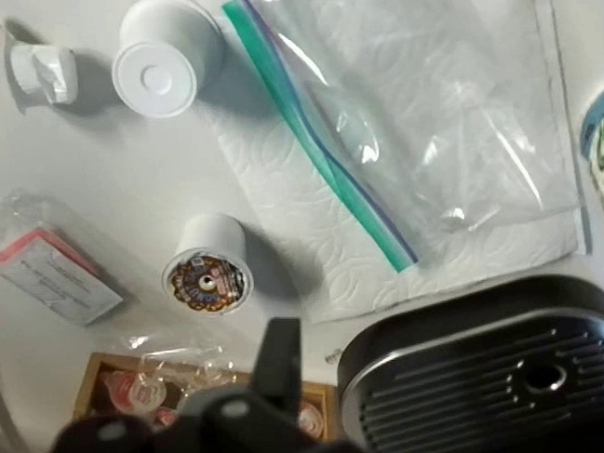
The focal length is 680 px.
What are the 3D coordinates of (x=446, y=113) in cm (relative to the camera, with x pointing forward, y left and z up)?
(37.5, -8.0, 6.2)

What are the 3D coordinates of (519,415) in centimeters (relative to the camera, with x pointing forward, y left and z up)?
(46.3, -15.3, -13.3)

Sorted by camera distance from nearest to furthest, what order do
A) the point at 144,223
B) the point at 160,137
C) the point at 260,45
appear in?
the point at 260,45, the point at 160,137, the point at 144,223

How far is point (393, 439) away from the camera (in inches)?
18.65

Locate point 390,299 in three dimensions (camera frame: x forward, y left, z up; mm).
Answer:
(441, -58, -48)

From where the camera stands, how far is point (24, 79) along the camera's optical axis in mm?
356

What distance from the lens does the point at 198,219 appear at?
407 mm

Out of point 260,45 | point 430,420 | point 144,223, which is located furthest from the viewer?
point 430,420

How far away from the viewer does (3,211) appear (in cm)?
41.3

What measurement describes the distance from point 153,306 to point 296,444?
0.363 meters

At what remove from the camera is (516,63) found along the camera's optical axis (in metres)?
0.362

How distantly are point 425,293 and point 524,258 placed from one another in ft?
0.218

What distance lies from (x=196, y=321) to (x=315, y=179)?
136mm

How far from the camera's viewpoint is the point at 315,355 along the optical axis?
18.77 inches

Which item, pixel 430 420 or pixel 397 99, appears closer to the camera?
pixel 397 99

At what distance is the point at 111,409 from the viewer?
0.457 metres

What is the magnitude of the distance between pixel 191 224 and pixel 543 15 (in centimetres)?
22.5

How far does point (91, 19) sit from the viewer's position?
0.364m

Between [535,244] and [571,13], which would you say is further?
[535,244]

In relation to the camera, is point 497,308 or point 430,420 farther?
point 430,420

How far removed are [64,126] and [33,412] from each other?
0.783 feet

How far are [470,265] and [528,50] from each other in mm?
135

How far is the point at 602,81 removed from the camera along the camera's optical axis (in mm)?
367
